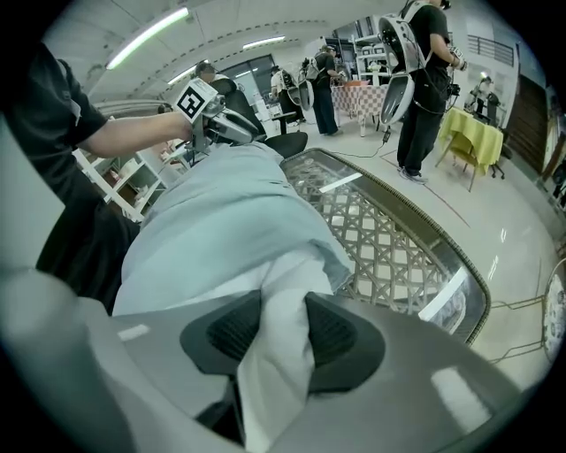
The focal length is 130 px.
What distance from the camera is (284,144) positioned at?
100.0 centimetres

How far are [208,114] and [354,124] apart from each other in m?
3.11

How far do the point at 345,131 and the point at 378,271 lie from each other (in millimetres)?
2737

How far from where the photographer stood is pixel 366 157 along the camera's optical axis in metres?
1.37

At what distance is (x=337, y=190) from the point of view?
30.7 centimetres

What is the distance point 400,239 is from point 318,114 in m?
2.47

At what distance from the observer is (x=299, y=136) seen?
1.04m

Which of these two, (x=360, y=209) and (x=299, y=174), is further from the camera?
(x=299, y=174)

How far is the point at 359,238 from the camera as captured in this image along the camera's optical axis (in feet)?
0.73

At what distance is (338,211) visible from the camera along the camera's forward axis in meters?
0.27

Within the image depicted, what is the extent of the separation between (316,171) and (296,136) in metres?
0.93

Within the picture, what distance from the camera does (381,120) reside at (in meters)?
1.56

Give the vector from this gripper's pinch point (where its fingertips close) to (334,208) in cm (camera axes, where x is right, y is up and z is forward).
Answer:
(12.2, 9.5, 17.3)

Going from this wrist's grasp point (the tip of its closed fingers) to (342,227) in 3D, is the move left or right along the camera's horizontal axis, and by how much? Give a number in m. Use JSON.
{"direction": "right", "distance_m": 0.125}

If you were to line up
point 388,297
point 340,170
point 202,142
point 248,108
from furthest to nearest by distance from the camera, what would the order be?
1. point 248,108
2. point 340,170
3. point 202,142
4. point 388,297

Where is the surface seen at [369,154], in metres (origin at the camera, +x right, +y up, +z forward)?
(1.104, 0.928, 1.397)

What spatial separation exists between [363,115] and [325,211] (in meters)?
2.16

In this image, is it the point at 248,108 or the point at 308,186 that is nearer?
the point at 308,186

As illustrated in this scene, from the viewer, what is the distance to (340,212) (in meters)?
0.27

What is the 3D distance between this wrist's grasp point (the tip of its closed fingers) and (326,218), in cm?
20.6

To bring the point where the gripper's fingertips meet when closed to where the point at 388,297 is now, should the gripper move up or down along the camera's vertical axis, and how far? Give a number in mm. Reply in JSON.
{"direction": "down", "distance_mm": 51}

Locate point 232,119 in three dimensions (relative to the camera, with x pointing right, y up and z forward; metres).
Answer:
(-0.127, 0.275, 0.272)

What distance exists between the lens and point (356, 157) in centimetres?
142.5

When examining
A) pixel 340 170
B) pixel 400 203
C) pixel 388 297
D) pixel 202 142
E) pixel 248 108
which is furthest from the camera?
pixel 248 108

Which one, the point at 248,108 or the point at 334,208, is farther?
the point at 248,108

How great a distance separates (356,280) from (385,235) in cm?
10.1

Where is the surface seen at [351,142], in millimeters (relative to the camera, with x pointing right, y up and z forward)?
(1035, 1264, 1672)
